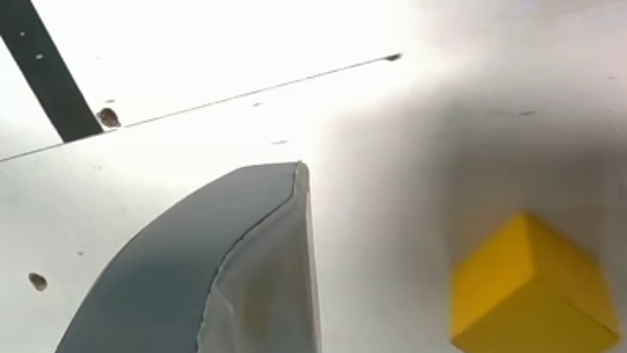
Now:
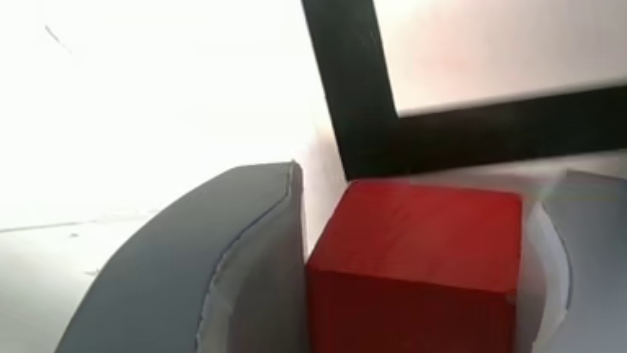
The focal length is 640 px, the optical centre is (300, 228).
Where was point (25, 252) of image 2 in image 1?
[200, 133]
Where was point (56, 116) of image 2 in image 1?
out of view
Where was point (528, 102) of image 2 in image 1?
out of view
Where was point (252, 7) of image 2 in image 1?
out of view
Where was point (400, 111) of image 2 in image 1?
out of view
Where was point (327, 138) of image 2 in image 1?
out of view
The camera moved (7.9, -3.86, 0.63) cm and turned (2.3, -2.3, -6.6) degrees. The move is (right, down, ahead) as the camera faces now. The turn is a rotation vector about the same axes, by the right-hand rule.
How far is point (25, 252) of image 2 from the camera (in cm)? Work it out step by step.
Same point in image 1: (200, 133)
Lens distortion: small
Without the rotation = (200, 133) rotated by (-2.3, 2.3, 6.6) degrees = (237, 150)
Disparity in x = 237 - 25 = 212 px
Pixels from centre = 237 - 300 = -63 px
Depth = (focal length * move right - pixels from centre * move ahead) / disparity = (640 * 7.9 - (-63) * 0.63) / 212 = (5056 - (-39.69)) / 212 = 5095.69 / 212 = 24.0 cm
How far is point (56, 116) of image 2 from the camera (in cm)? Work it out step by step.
Same point in image 1: out of view, so can't triangulate
Estimated depth: about 20.2 cm
